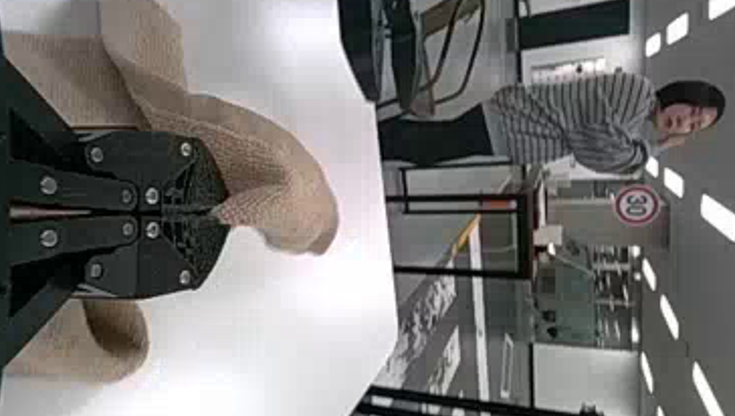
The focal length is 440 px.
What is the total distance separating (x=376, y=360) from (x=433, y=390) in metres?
3.325

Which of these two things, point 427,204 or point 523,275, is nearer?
point 523,275

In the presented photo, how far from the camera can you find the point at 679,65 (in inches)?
230.82

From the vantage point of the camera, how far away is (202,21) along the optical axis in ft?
1.178

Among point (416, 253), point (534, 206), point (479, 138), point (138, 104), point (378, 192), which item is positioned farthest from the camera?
point (416, 253)

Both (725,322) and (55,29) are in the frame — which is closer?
(55,29)

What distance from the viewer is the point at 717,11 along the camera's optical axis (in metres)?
4.858

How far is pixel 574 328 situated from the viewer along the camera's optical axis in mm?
9391

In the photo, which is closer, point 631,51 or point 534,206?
point 534,206

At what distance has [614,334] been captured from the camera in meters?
9.033

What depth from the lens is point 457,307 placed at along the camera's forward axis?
4.560 metres

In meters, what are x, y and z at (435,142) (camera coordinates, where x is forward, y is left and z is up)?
(1.933, -0.299, 0.289)

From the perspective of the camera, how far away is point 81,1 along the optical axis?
270 millimetres

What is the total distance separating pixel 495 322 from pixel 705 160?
3.529 m

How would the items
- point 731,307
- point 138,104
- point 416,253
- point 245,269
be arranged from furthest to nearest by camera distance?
point 731,307 → point 416,253 → point 245,269 → point 138,104

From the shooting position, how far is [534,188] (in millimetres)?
1638

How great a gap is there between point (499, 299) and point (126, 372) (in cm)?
742.1

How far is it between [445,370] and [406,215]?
1.764 metres

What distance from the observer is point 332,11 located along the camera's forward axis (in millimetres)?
555

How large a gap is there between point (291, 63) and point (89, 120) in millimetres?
244

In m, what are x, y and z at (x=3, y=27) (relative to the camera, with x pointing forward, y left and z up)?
(0.233, 0.191, 0.095)

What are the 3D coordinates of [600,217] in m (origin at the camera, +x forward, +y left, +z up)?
(6.895, -3.726, -0.147)

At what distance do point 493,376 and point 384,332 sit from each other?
248.75 inches
